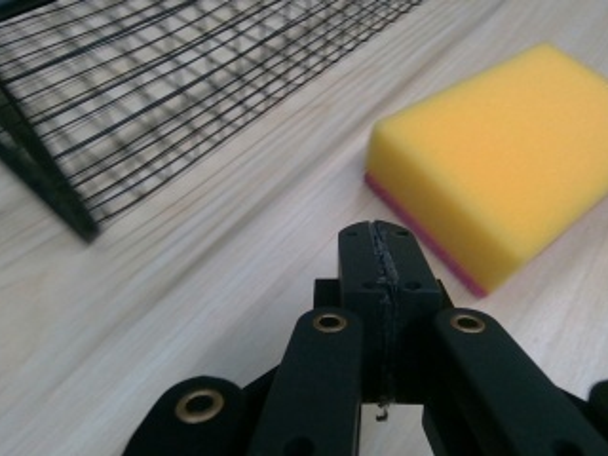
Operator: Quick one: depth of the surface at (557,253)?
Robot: Roughly 6.1 in
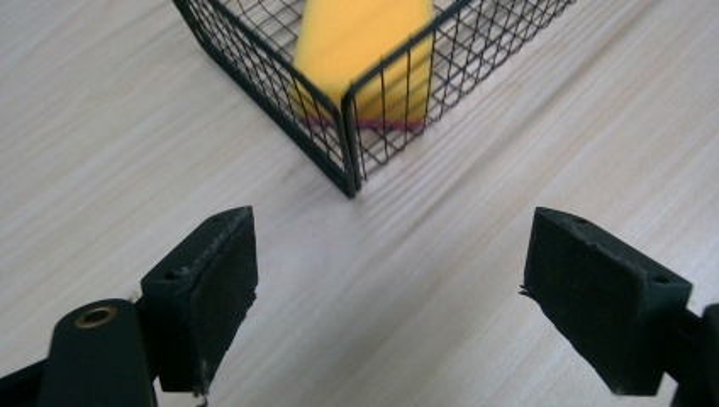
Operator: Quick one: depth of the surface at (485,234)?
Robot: Roughly 7.0 in
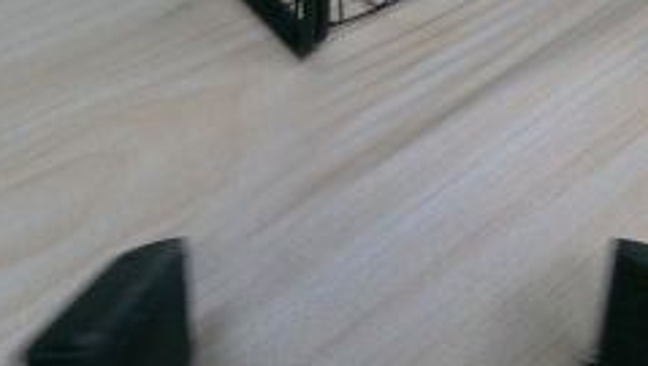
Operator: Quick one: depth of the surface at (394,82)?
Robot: Roughly 5.5 in
